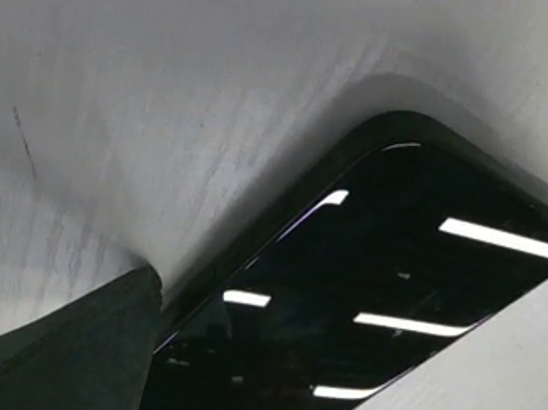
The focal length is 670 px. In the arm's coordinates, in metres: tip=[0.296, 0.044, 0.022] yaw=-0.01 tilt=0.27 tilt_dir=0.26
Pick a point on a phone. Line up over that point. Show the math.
Phone: at (379, 314)
Spot straight below the gripper: (355, 278)
Error right in the image ≈ 0.006 m
Error up in the image ≈ -0.016 m
Image right, in the arm's axes = (cos(yaw), sin(yaw)) = (cos(-0.01), sin(-0.01)) = (1.000, -0.010)
Image up, in the arm's axes = (-sin(yaw), cos(yaw)) = (0.010, 1.000)
Move = error right × image right + error up × image up = 0.006 × (1.000, -0.010) + (-0.016) × (0.010, 1.000) = (0.006, -0.016) m
Target = tip + move = (0.296, 0.044) + (0.006, -0.016) = (0.302, 0.028) m
Distance to move = √(0.006² + (-0.016)²) = 0.017 m
Lined up before moving (within 0.02 m)? 0.017 < 0.02, so yes
